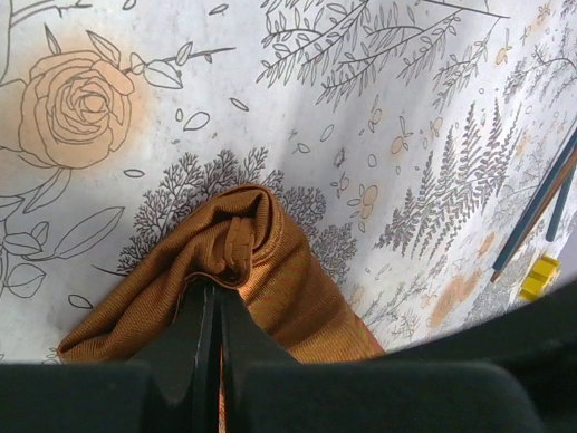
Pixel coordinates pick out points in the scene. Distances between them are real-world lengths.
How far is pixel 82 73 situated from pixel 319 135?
9.0 cm

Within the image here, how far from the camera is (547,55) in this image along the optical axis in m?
0.31

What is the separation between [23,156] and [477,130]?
24.2cm

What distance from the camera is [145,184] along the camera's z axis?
121 mm

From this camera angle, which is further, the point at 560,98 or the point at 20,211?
the point at 560,98

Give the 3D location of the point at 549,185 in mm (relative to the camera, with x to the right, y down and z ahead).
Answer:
(215, -25, 432)

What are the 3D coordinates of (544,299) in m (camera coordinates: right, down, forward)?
(0.080, 0.027, 0.163)

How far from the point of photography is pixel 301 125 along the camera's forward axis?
0.526 ft

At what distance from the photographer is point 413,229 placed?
268mm

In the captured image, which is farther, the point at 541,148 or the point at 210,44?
the point at 541,148

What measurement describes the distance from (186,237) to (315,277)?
5.9 cm

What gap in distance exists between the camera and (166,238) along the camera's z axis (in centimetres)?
13.4

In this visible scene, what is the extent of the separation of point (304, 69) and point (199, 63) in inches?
1.62

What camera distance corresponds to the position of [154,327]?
0.430ft

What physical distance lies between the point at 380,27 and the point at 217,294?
10.8 cm

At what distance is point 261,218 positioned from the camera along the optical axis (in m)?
0.15

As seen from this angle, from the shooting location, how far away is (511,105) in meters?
0.30

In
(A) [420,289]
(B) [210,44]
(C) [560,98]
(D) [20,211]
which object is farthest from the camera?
(C) [560,98]

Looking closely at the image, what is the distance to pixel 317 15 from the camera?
0.14 metres

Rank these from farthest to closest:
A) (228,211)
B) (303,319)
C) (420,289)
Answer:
(420,289) → (303,319) → (228,211)

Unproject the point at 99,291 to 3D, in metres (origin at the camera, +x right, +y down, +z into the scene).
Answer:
(-0.051, 0.020, 0.124)

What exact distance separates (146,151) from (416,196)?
0.17 meters

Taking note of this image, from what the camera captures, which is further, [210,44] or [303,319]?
[303,319]
